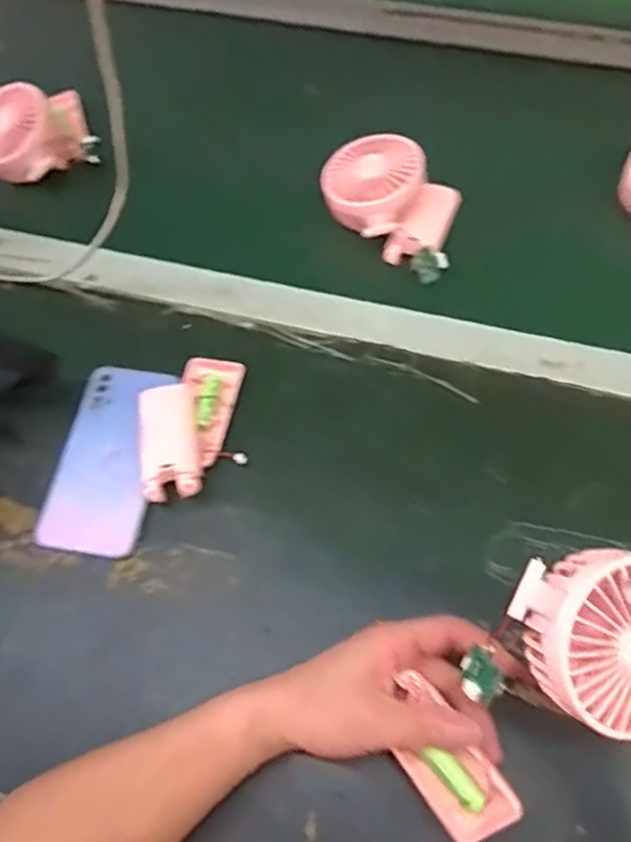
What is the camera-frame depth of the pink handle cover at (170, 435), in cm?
50.9
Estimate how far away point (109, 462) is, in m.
0.516
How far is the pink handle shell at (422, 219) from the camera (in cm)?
59.8
